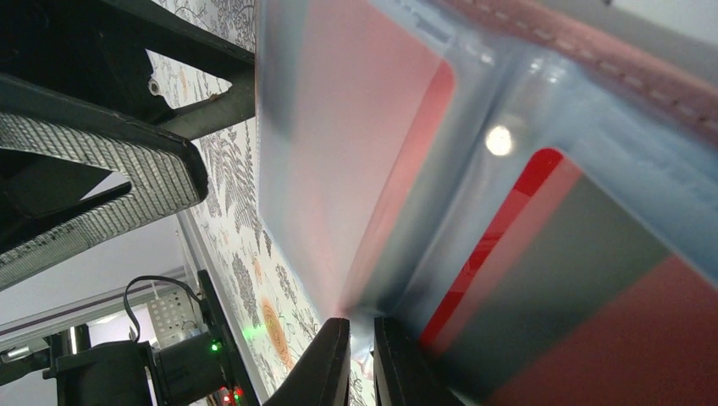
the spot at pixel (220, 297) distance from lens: 393 mm
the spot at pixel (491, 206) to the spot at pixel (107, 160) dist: 77 mm
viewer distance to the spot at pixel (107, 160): 76 mm
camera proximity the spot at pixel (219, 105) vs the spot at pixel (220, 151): the spot at pixel (219, 105)
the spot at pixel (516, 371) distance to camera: 66 mm
